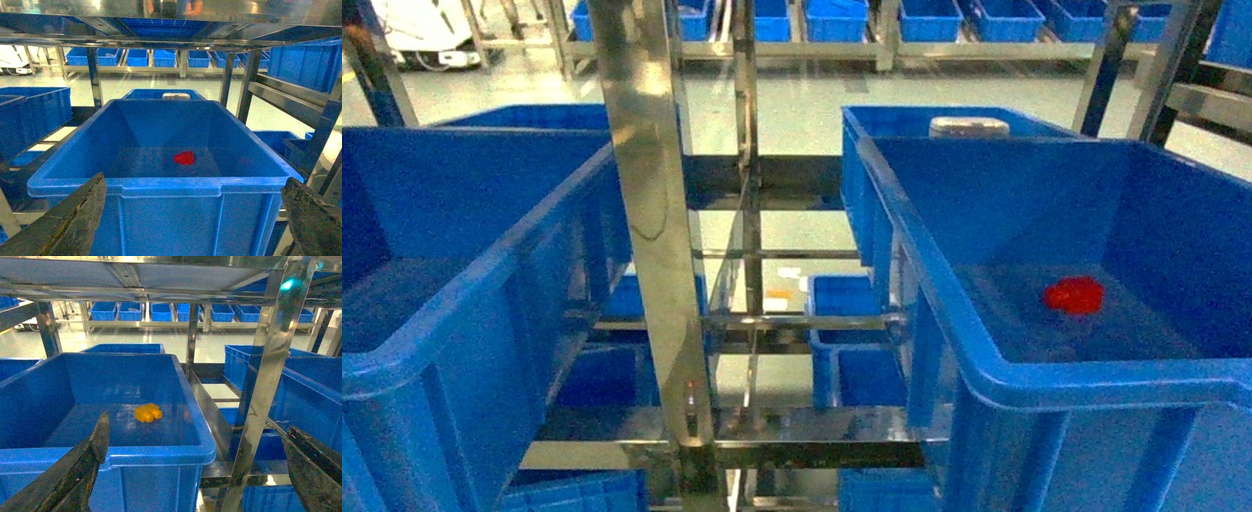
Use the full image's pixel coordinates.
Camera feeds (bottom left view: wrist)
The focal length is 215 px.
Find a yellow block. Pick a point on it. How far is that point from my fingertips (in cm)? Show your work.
Where the fingertips would meet: at (194, 437), depth ≈ 10.0 cm
Yellow block: at (148, 413), depth ≈ 60.7 cm
Ahead = object depth − fingertip depth = 60.7 − 10.0 = 50.7 cm
Right of the fingertips ≈ -8.6 cm
Down from the fingertips ≈ 4.7 cm
Total distance = √(ahead² + right² + down²) = √(50.7² + (-8.6)² + 4.7²) = 51.6 cm
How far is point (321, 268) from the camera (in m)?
0.256
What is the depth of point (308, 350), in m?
1.159
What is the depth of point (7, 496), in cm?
23.7
